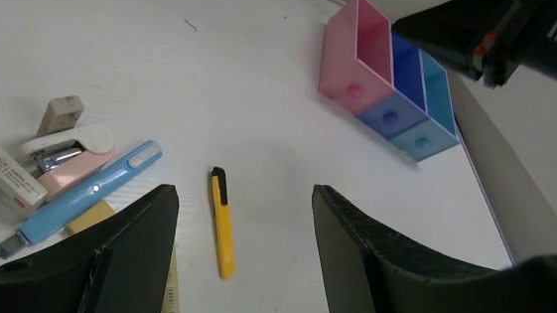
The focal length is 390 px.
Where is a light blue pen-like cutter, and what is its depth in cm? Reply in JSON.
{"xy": [59, 213], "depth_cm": 27.4}
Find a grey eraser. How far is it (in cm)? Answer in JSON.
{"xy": [63, 113], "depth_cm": 26.1}
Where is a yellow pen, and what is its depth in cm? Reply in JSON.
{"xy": [219, 183], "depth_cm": 36.6}
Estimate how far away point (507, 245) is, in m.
0.708
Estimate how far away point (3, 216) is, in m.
0.261
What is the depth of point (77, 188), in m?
0.289
